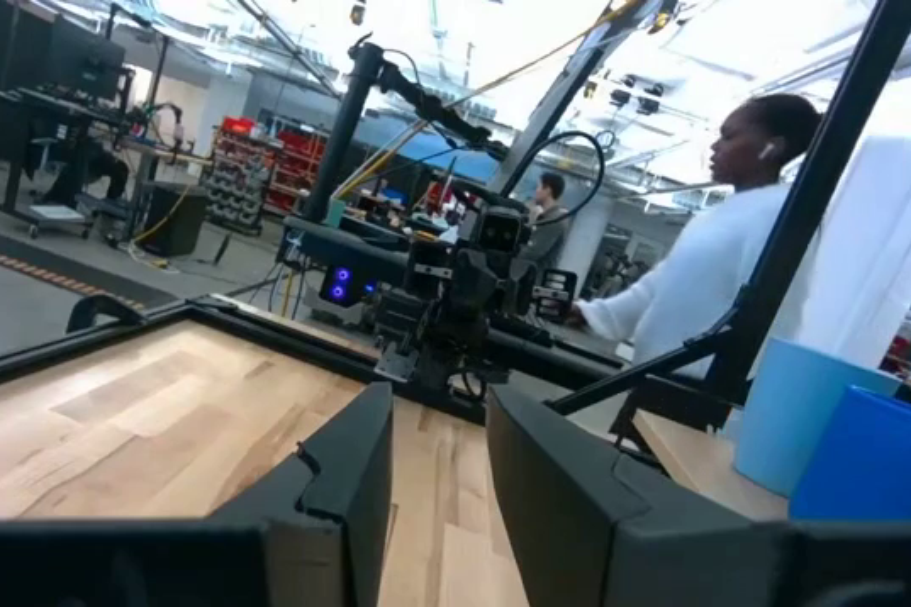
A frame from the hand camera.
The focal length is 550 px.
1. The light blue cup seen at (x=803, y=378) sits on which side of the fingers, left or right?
right
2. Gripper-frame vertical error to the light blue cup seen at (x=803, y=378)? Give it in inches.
4.9 in down
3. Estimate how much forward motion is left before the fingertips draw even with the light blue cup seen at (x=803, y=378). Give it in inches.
approx. 10.1 in
